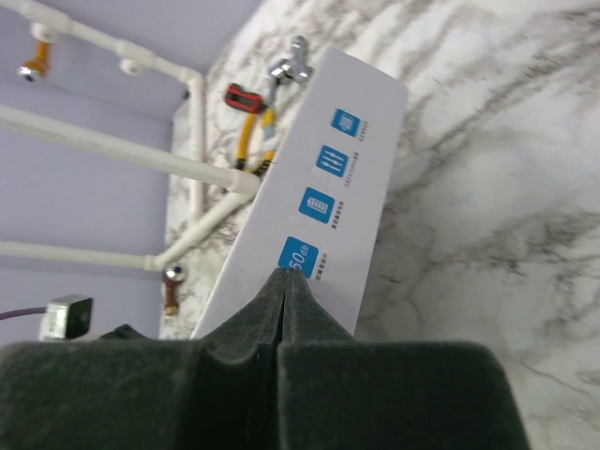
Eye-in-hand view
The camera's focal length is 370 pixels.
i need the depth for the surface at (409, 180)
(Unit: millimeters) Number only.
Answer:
346
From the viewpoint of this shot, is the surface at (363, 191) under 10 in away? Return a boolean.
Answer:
true
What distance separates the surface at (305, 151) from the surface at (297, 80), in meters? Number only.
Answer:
0.344
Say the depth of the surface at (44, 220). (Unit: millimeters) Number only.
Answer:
769
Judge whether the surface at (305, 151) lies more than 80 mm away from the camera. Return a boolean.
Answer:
true
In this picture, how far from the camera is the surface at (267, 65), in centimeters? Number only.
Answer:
60.0
